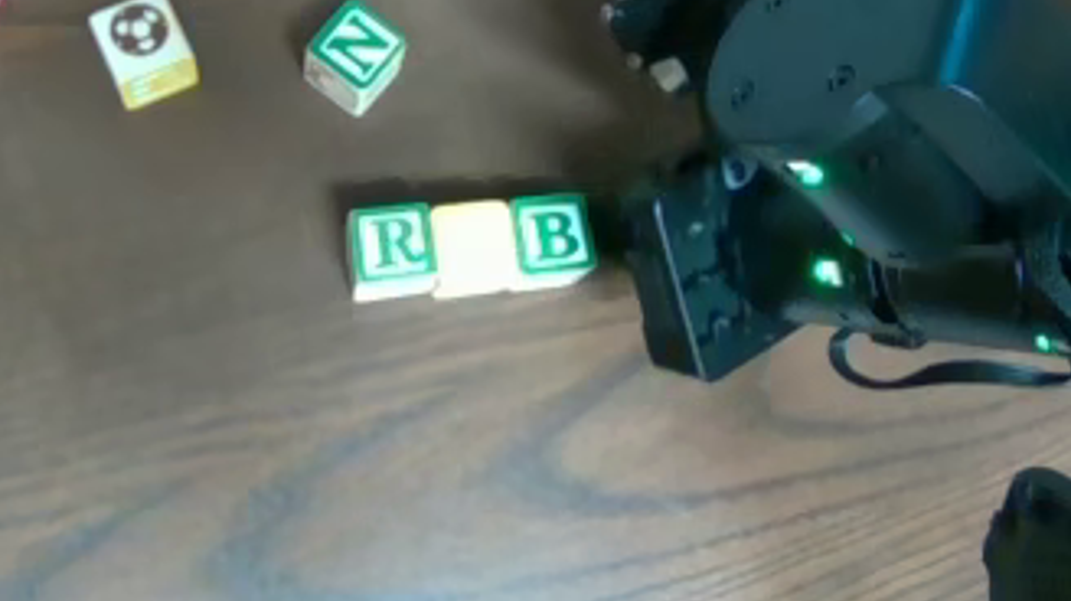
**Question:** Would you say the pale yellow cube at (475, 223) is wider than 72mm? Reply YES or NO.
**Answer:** NO

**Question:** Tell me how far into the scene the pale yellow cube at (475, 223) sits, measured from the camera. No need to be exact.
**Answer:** 40cm from the camera.

